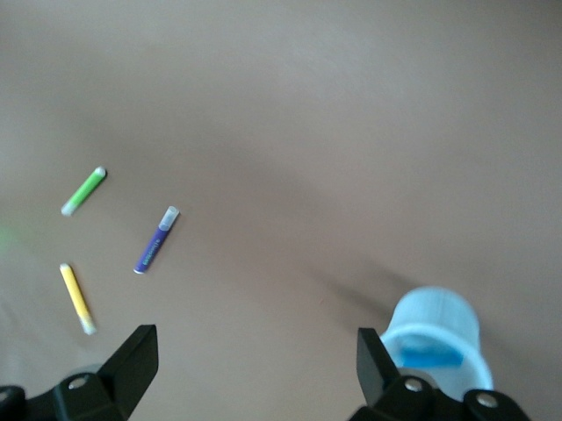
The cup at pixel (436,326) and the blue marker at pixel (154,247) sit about 394mm from each other.
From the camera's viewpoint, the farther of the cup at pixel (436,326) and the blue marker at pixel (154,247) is the blue marker.
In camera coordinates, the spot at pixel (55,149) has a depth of 590mm.
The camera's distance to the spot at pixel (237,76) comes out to 407mm.
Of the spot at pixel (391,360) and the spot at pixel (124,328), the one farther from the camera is the spot at pixel (124,328).
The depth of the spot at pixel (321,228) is 387mm.
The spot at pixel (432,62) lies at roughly 313mm from the camera.
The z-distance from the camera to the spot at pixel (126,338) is 576mm.
